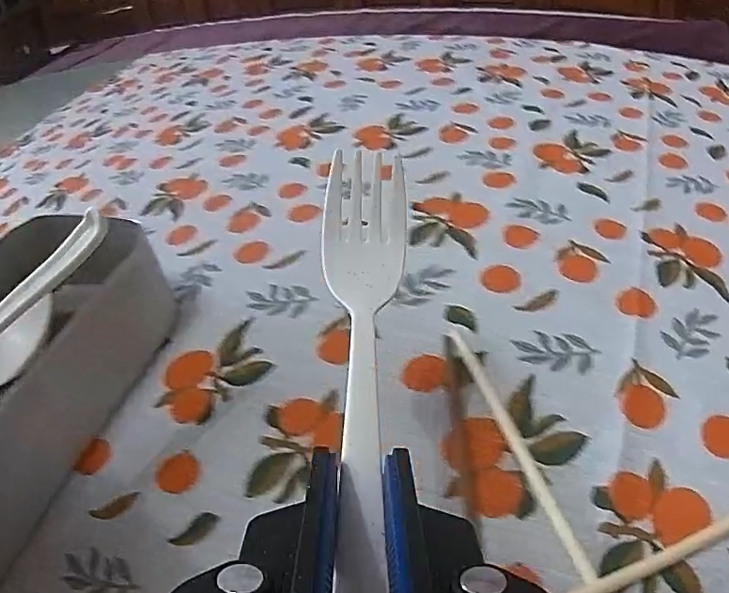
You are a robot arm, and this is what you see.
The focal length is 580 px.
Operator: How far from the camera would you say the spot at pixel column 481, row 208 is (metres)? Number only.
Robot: 0.340
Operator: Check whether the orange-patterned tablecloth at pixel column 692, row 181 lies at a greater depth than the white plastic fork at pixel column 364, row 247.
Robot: yes
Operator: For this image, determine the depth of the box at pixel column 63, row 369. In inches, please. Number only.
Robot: 8.8
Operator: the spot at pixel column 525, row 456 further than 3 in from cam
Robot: yes
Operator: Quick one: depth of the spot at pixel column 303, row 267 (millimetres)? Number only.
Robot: 320
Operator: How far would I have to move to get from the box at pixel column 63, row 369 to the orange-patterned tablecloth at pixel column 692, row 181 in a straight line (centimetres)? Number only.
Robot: 37.9
